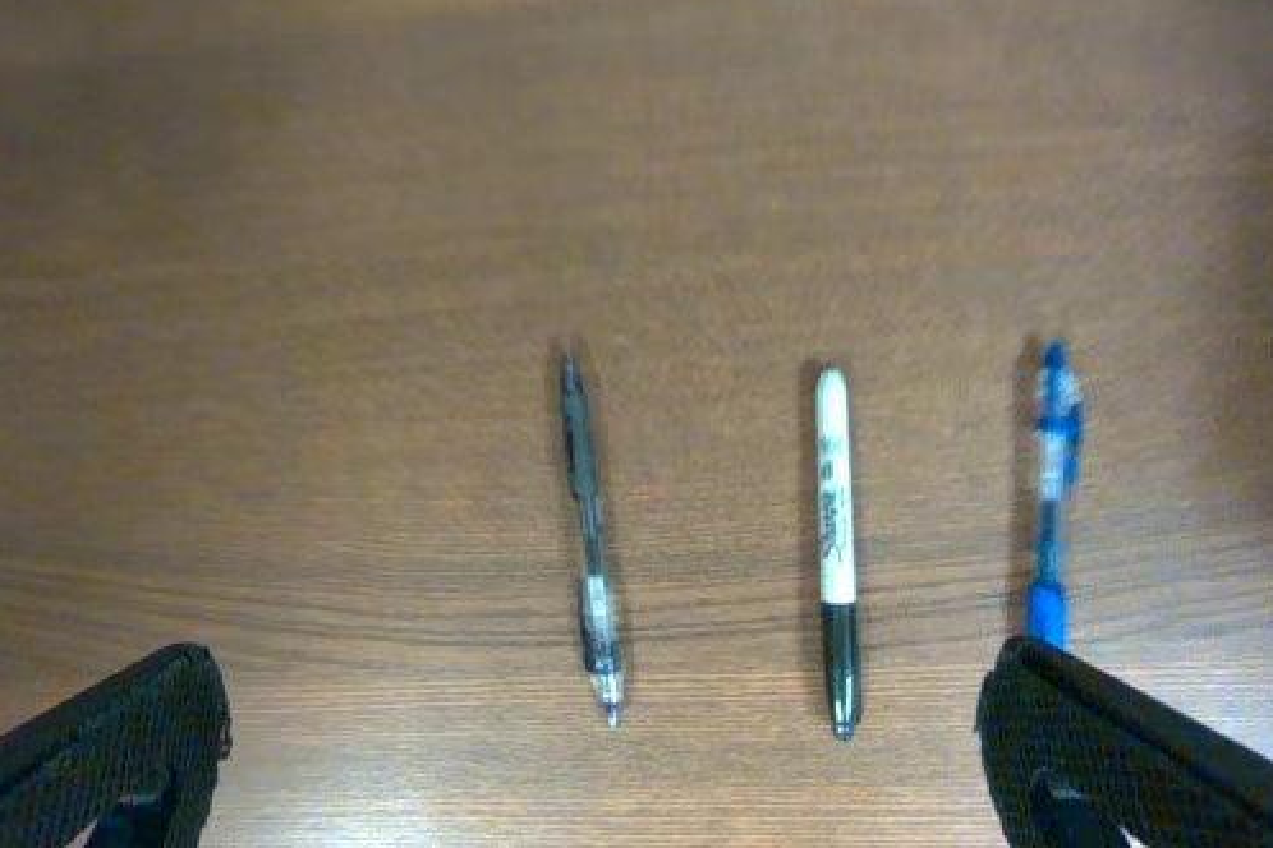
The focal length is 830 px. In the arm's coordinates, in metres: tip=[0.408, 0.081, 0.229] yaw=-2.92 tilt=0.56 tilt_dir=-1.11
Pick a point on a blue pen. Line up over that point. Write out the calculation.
Blue pen: at (1059, 425)
Going straight down, the gripper lands at: (694, 530)
Offset right in the image ≈ 0.133 m
Offset up in the image ≈ 0.042 m
Image right, in the arm's axes = (cos(yaw), sin(yaw)) = (cos(-2.92), sin(-2.92)) = (-0.976, -0.220)
Image up, in the arm's axes = (-sin(yaw), cos(yaw)) = (0.220, -0.976)
Move = offset right * image right + offset up * image up = 0.133 * (-0.976, -0.220) + 0.042 * (0.220, -0.976) = (-0.121, -0.070) m
Goal = tip + move = (0.408, 0.081) + (-0.121, -0.070) = (0.287, 0.011) m
Distance to move = sqrt((-0.121)^2 + (-0.070)^2) = 0.140 m
Lined up to begin with (within 0.02 m)? 0.140 >= 0.02, so no
